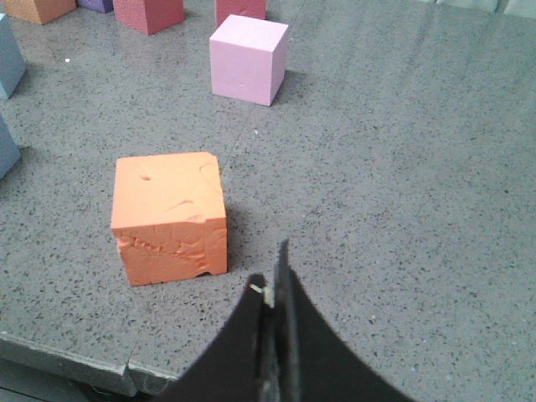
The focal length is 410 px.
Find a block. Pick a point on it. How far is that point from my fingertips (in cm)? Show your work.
Where the fingertips would meet: pixel (275, 304), depth ≈ 11.7 cm
Block: pixel (168, 213), depth ≈ 23.6 cm
Ahead = object depth - fingertip depth = 23.6 - 11.7 = 11.9 cm
Right of the fingertips ≈ -5.8 cm
Down from the fingertips ≈ -1.9 cm
Straight-line distance = √(ahead² + right² + down²) = √(11.9² + (-5.8)² + (-1.9)²) = 13.4 cm
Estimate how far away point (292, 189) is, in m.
0.339
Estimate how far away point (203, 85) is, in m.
0.441
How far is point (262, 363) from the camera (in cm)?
8.1
